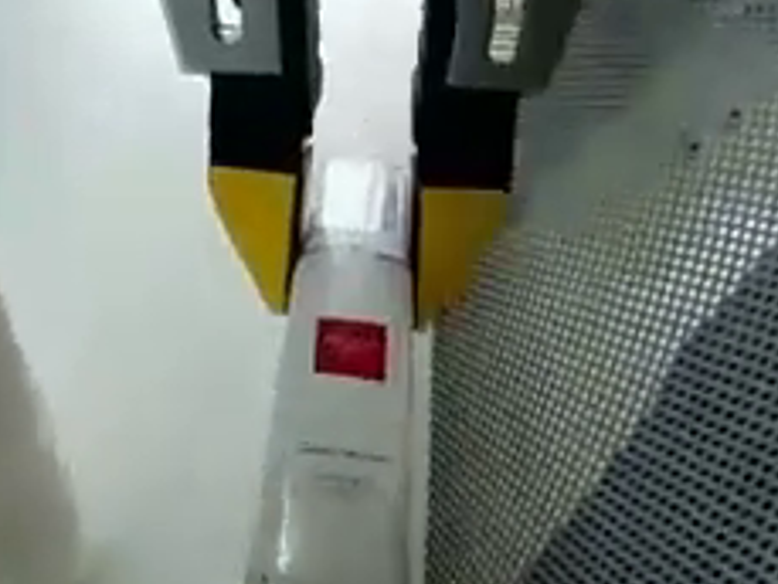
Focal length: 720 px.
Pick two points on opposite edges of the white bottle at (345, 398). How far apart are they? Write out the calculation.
Actual size ~ 2.7 cm
Edge pixels: (276, 398), (409, 398)
Apparent size = 409 - 276 = 133 px
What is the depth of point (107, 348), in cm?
21.3
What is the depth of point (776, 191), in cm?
16.1
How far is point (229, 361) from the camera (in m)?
0.21
